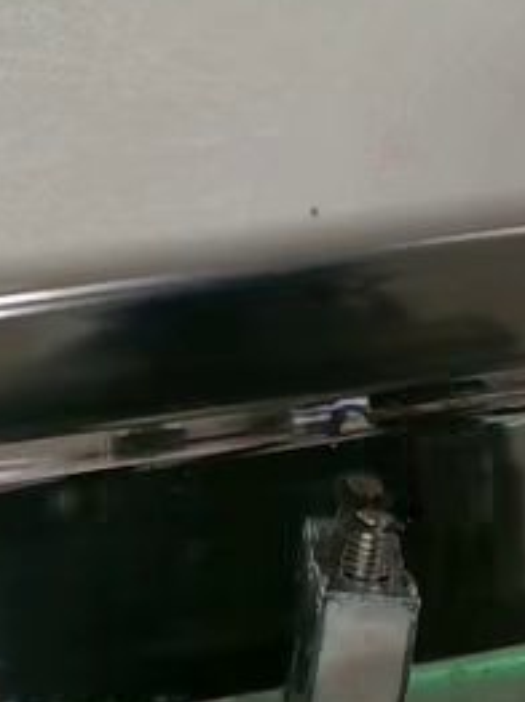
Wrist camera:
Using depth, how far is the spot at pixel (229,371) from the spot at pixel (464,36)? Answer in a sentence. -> A straight line from the spot at pixel (229,371) to the spot at pixel (464,36) would be 42 mm long.
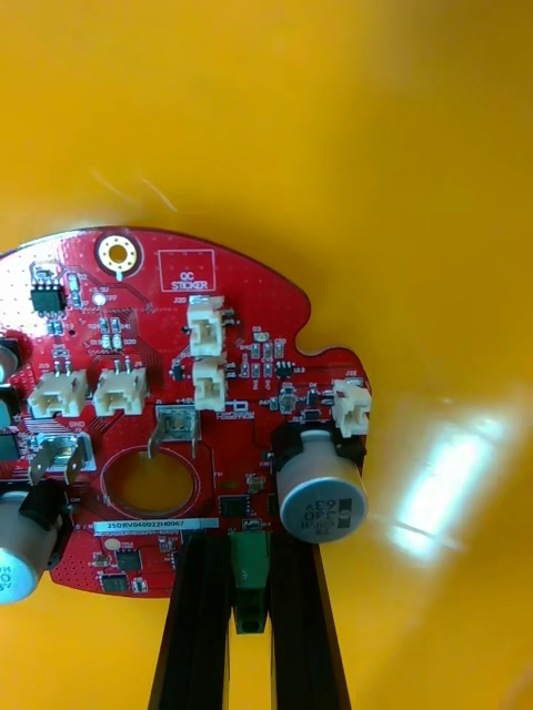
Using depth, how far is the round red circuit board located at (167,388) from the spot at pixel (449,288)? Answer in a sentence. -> A straight line from the round red circuit board located at (167,388) to the spot at pixel (449,288) would be 61 mm long.
